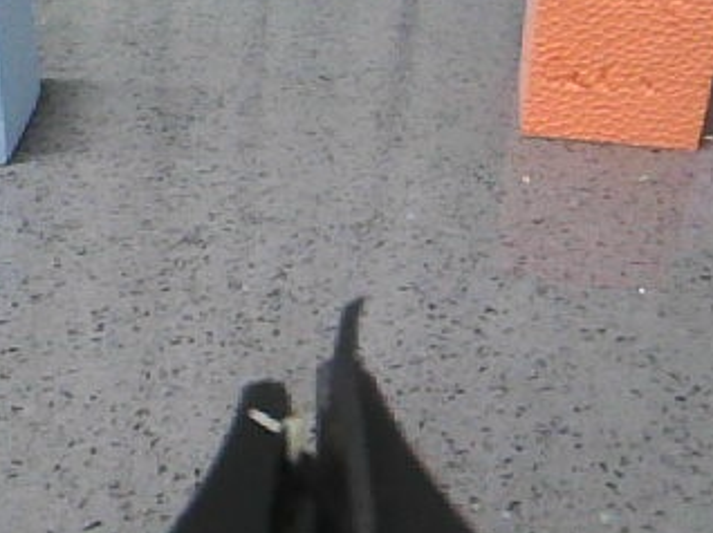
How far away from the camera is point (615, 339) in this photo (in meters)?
0.288

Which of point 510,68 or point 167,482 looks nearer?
point 167,482

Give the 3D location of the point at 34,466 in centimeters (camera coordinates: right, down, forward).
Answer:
(-6.8, 4.2, 23.5)

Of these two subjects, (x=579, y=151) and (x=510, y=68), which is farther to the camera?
(x=510, y=68)

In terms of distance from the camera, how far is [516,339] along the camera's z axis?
11.24 inches

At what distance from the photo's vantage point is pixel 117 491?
0.230 meters

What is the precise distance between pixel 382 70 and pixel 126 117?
0.358 ft

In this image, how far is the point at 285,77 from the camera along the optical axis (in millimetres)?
427

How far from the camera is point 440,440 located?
0.250 meters

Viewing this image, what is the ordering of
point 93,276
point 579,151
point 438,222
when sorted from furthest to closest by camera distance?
point 579,151 > point 438,222 > point 93,276

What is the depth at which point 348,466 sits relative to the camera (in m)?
0.095

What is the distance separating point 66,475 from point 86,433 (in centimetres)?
1.3

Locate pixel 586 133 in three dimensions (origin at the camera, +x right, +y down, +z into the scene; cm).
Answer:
(8.0, -4.6, 38.6)

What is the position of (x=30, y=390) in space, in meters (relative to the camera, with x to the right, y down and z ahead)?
(-0.075, 0.029, 0.256)

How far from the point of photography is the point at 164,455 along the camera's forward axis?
0.788 feet

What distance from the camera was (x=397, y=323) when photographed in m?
0.288

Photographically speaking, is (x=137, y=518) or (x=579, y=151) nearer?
(x=137, y=518)

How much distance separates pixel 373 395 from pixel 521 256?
215mm

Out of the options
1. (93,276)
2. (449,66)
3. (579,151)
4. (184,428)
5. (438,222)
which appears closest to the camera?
(184,428)

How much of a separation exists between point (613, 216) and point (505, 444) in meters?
0.117

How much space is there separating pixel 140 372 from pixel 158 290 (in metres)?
0.036

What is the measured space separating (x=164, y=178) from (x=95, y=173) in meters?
0.023

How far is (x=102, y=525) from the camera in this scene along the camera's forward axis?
0.729 ft
